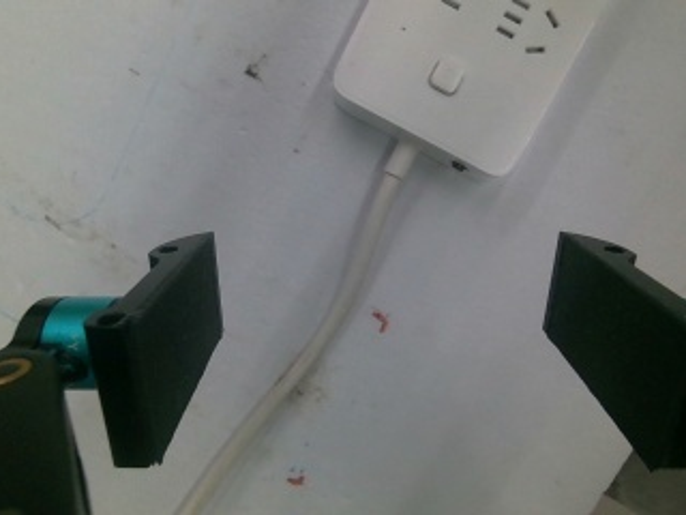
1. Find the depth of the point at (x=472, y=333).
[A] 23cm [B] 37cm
A
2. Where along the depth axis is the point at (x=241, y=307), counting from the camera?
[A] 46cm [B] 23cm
B
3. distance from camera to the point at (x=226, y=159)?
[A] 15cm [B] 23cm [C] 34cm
B
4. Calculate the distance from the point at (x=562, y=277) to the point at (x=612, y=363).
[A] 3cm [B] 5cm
A
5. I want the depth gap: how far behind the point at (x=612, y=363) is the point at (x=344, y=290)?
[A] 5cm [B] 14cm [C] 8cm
B
